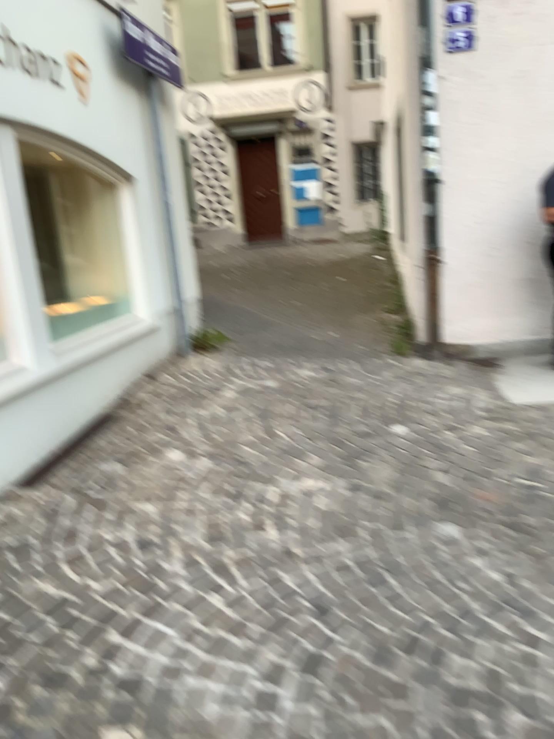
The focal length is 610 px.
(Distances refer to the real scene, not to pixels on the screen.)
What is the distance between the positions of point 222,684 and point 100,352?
9.05 feet

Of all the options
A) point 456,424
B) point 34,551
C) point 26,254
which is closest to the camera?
point 34,551

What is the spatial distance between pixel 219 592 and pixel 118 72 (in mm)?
4036

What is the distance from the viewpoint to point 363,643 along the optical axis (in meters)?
2.03

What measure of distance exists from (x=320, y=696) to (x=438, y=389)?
285cm

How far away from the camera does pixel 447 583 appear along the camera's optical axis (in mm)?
2328

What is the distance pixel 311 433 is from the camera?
3727mm

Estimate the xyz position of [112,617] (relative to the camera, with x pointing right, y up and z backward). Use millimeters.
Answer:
(-596, -901, -2191)

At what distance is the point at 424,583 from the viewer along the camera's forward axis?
233cm

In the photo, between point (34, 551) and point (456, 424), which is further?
point (456, 424)

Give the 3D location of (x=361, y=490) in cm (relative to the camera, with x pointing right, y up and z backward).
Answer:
(41, -61, -303)

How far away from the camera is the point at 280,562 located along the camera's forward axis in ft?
8.12

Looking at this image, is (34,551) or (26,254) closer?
(34,551)

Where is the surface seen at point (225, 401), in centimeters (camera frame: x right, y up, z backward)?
(-38, -24, -434)

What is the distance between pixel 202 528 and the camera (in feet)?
8.96

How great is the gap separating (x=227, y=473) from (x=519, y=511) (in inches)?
57.0

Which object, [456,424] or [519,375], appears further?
[519,375]

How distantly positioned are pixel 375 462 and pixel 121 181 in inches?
118

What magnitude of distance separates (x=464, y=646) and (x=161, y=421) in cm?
248

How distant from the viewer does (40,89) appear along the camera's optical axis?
3.52 meters

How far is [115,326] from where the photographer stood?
4645 mm

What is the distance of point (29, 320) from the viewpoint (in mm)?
3428

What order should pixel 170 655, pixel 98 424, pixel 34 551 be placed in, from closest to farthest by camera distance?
pixel 170 655 < pixel 34 551 < pixel 98 424
